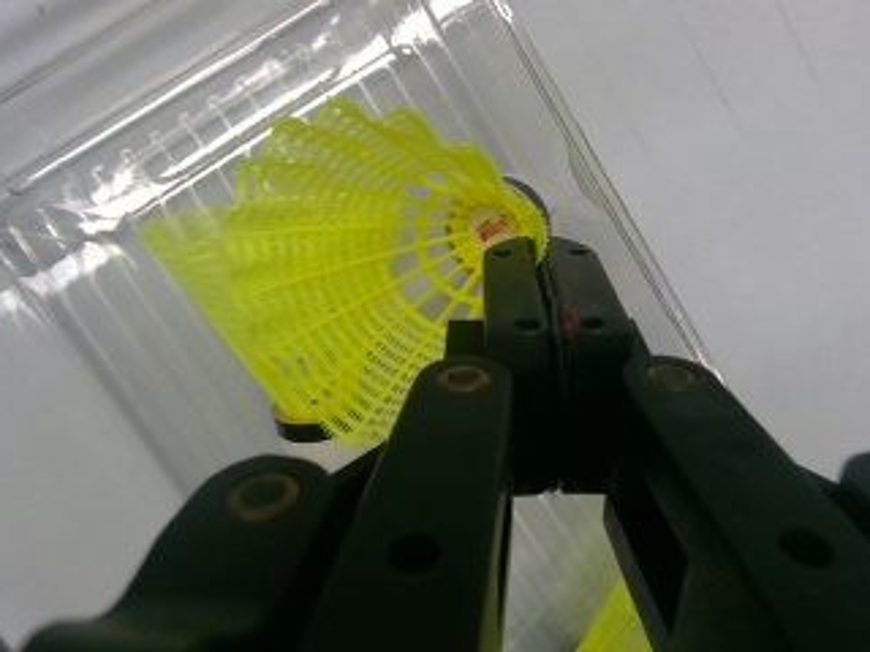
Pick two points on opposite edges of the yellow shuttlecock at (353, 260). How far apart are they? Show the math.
Physical size ≈ 8.8 cm
Edges: (237, 353), (483, 156)
Size in the image = √((483 − 237)² + (353 − 156)²) = 315 px
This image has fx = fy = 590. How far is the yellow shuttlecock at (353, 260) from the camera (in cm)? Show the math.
Distance = focal length × physical size ÷ size in the image = 590 × 8.8 ÷ 315 = 16.5 cm
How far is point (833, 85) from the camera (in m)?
0.192
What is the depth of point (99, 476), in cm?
18.9
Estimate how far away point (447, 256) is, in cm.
17.6
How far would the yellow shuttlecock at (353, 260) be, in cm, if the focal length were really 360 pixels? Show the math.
Distance = focal length × physical size ÷ size in the image = 360 × 8.8 ÷ 315 = 10.1 cm
